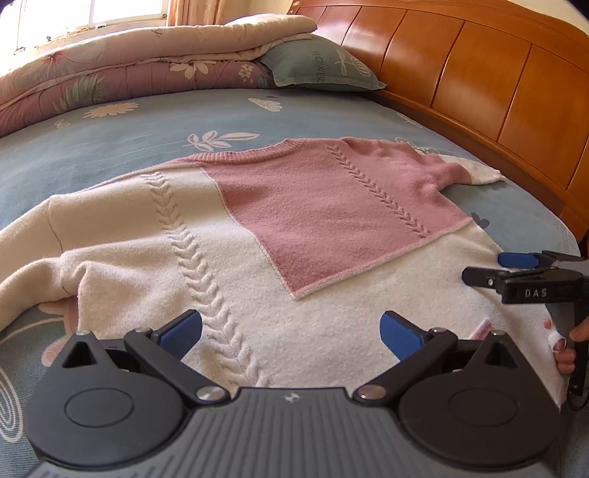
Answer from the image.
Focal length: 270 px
The depth offset of the grey-green pillow at column 317, row 66 relative to the folded floral quilt at column 129, row 77 is 162 millimetres.
Seen from the camera, of pixel column 114, row 273 and pixel column 273, row 103 the further one is pixel column 273, row 103.
Along the camera's viewing axis, the wooden headboard at column 479, row 85 is 577 millimetres out.
Taking depth into account, the wooden headboard at column 479, row 85 and the grey-green pillow at column 317, row 66 are 520 millimetres apart.
